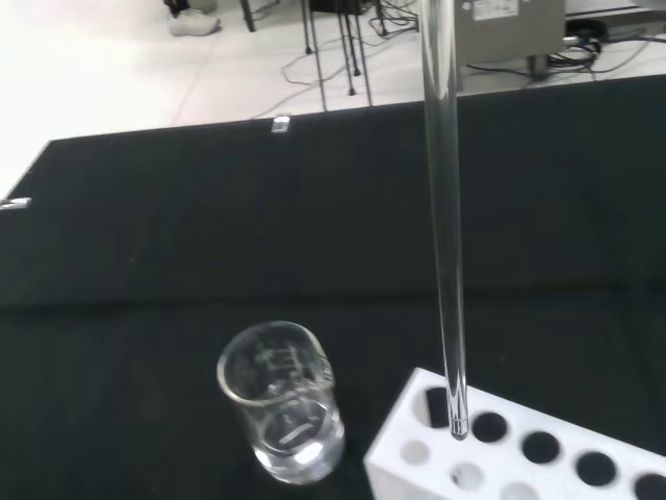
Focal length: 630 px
What distance is point column 471, row 80 from the camera at? (in m) No need to be exact. Reply in plain English.
That's 2.4 meters.
When you look at this picture and think about how far things are from the camera, which would you say is nearer, the white test tube rack at column 417, row 459 or point column 486, row 80? Reply in plain English.
That's the white test tube rack at column 417, row 459.
dist the white test tube rack at column 417, row 459 to point column 471, row 80? (in m) No need to be exact. Reply in plain English.
Straight line: 2.2 meters.
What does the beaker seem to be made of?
The beaker seems to be made of clear glass.
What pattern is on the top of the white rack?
Rows of round holes
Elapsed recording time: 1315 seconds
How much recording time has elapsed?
The elapsed recording time is 1315 seconds.
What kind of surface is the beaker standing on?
It is standing on a table with a black covering.
Which is at less depth: point column 29, row 270 or point column 393, row 40? Reply in plain English.
Point column 29, row 270 is in front.
